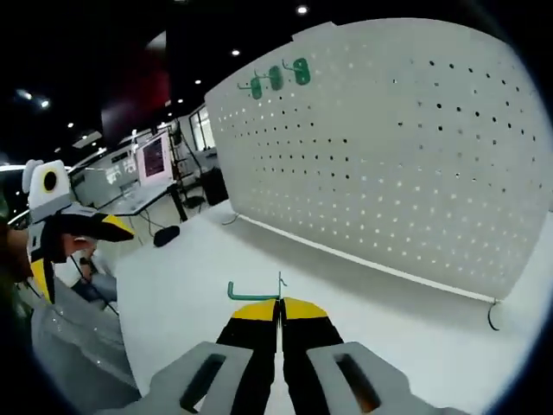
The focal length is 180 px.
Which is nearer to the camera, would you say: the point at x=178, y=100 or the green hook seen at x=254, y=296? the green hook seen at x=254, y=296
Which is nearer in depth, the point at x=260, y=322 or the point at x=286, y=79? the point at x=260, y=322
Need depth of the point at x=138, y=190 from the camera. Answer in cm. 77.8 centimetres
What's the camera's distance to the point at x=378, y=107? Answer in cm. 16.7 centimetres
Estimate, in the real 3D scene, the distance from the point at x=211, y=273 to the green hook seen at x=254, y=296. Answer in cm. 11.9 centimetres
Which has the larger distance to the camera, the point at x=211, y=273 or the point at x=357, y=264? the point at x=211, y=273
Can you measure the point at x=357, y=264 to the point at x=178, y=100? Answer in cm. 577.9 centimetres
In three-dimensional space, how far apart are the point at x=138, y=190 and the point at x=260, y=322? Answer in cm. 104.9 centimetres
